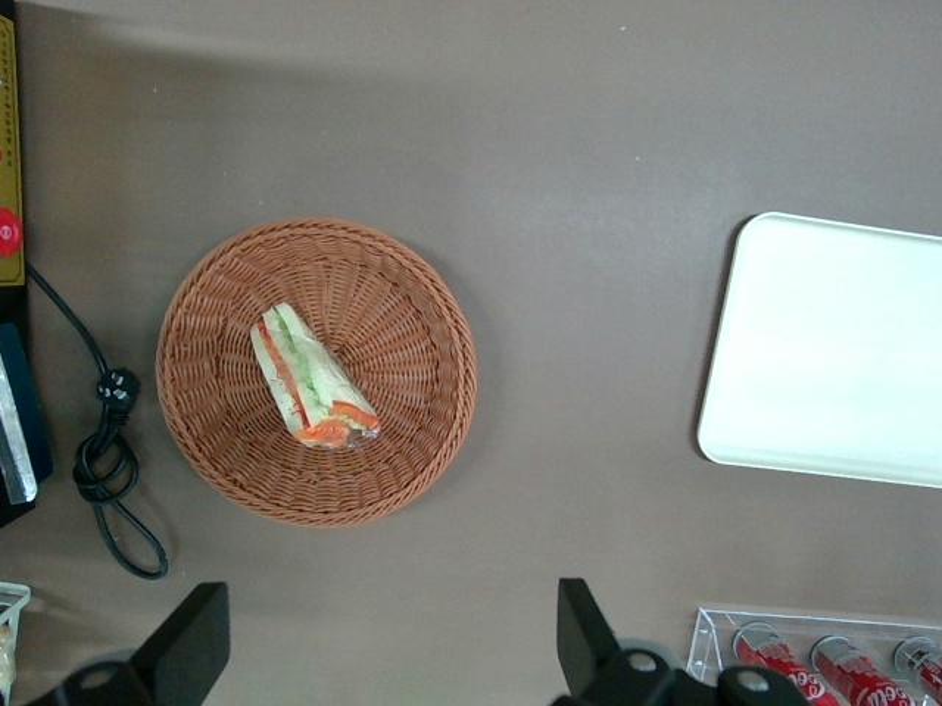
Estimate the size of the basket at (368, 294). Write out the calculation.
True size ≈ 28.7 cm
Edges: (158, 372), (474, 372)
Size in the image = 474 - 158 = 316 px
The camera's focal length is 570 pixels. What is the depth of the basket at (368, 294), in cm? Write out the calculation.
Distance from the camera = focal length × true size / size in the image = 570 × 28.7 / 316 = 51.8 cm
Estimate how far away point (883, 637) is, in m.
0.650
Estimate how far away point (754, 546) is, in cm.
62.7
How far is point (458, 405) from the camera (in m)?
0.538
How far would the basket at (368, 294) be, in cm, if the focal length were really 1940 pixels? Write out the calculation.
Distance from the camera = focal length × true size / size in the image = 1940 × 28.7 / 316 = 176.2 cm
